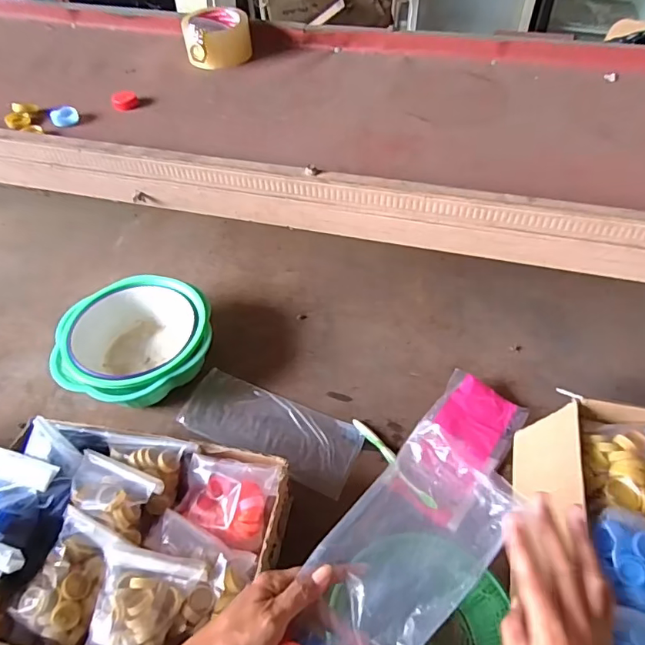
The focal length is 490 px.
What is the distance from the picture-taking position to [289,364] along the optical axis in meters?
0.874

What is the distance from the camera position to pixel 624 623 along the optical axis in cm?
51.8

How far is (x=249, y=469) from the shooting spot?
0.615 metres

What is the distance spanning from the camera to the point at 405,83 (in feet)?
2.246

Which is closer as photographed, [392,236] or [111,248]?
[392,236]

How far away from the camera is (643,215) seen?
0.442m

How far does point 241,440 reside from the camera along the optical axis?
0.784 metres

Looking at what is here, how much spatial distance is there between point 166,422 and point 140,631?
0.338 m

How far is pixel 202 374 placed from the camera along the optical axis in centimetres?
85.6

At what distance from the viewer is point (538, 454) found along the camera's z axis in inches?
26.62

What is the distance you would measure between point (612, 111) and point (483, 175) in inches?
9.10

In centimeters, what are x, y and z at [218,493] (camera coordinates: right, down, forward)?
(-12.9, 21.1, 60.5)

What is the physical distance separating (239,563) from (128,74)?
0.704 m

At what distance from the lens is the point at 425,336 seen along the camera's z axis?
2.932 feet

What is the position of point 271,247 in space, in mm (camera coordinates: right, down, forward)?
(-111, -162, 1062)

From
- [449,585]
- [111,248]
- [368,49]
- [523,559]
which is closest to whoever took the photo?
[523,559]

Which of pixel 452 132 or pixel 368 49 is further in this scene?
pixel 368 49

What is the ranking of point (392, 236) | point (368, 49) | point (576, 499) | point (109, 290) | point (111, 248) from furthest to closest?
point (111, 248) → point (109, 290) → point (368, 49) → point (576, 499) → point (392, 236)

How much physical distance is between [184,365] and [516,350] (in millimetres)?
574

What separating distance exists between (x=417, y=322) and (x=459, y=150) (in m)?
0.390

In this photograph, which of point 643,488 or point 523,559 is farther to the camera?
point 643,488

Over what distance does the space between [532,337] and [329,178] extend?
587 mm

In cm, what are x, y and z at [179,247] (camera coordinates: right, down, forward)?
(-31.9, -16.7, 109.7)
